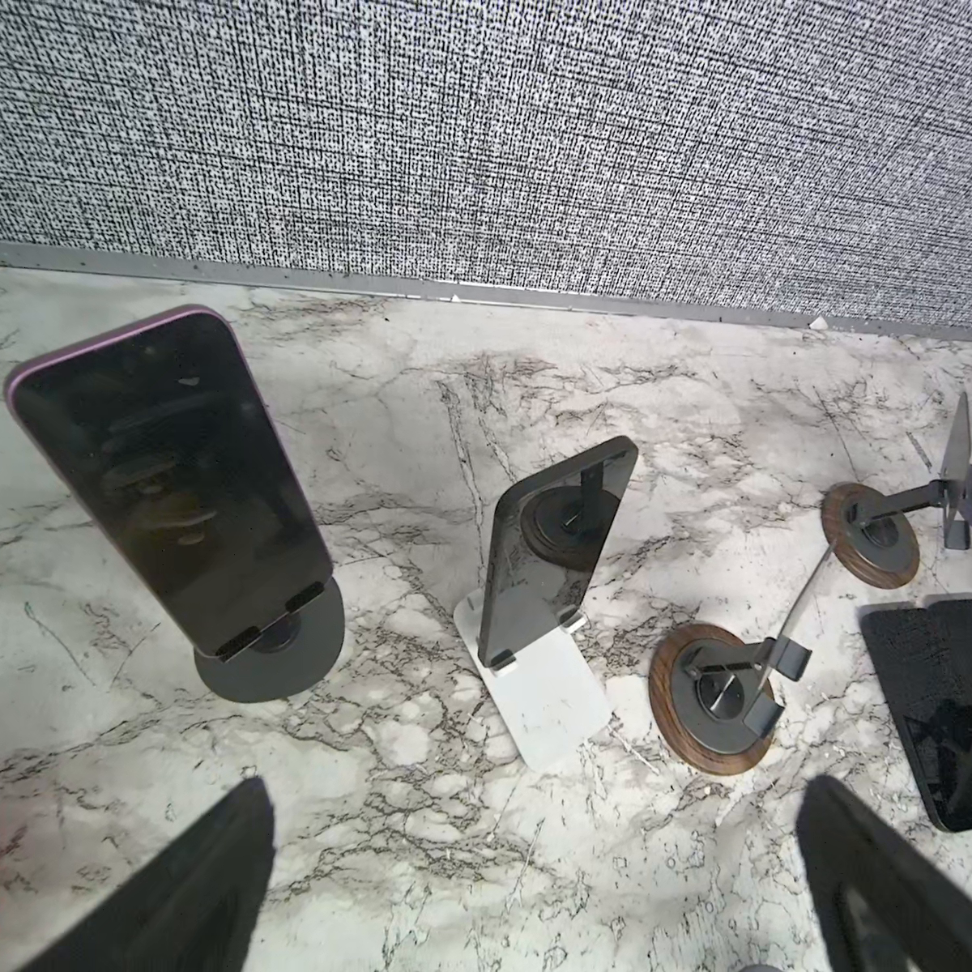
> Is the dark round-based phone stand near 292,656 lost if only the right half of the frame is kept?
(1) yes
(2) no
1
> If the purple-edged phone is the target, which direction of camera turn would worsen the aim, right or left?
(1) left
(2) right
2
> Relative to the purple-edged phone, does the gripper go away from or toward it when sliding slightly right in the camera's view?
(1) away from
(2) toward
1
